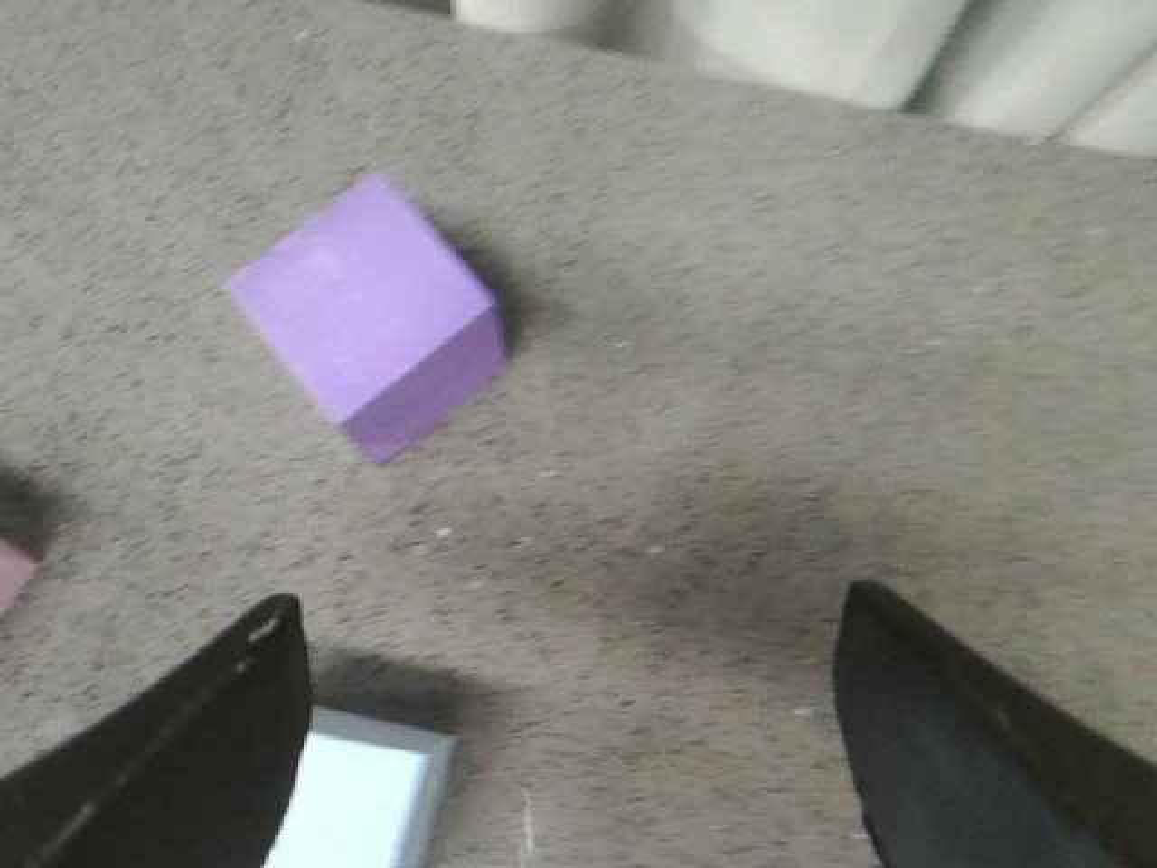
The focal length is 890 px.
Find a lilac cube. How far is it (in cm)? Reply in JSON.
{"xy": [367, 306], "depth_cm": 27.0}
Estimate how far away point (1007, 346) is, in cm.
33.6
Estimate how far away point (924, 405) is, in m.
0.329
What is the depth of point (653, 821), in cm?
29.0
